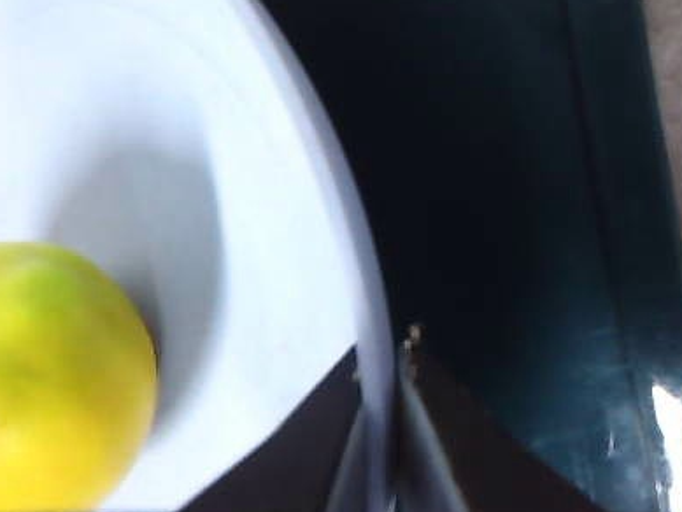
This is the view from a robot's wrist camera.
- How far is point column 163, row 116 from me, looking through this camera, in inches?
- 6.6 inches
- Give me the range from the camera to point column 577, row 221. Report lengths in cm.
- 14.7 centimetres
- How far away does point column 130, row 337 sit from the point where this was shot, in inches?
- 6.8 inches
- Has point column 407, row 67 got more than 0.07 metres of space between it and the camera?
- yes
